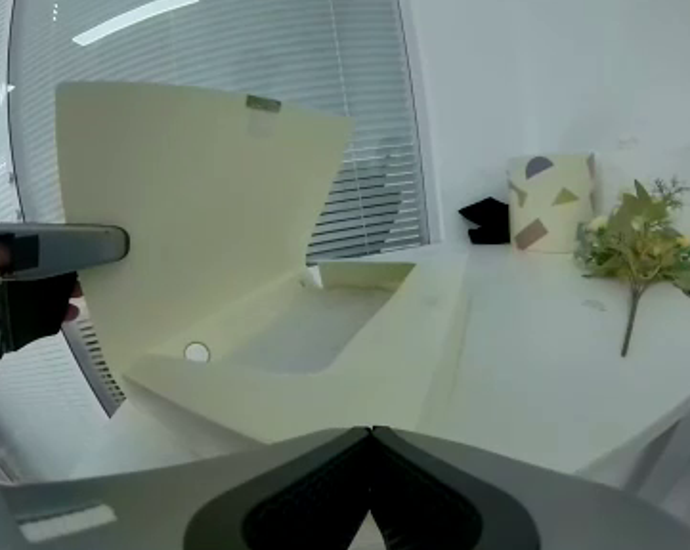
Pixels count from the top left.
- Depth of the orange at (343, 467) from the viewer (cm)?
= Not found.
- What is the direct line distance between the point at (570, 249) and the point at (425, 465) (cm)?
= 54.6
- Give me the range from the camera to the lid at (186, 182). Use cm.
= 21.1
